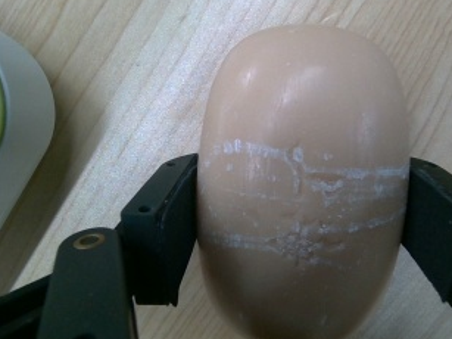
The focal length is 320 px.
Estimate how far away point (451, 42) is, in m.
0.100
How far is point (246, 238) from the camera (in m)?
0.072
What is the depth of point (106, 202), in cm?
10.6
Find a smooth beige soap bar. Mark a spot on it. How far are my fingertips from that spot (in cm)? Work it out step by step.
Where the fingertips would meet: at (292, 178), depth: about 11.2 cm
Smooth beige soap bar: at (305, 128), depth: about 6.7 cm
Ahead = object depth - fingertip depth = 6.7 - 11.2 = -4.5 cm
Right of the fingertips: about -0.1 cm
Down from the fingertips: about -1.1 cm
Total distance = sqrt(ahead^2 + right^2 + down^2) = sqrt((-4.5)^2 + (-0.1)^2 + (-1.1)^2) = 4.6 cm
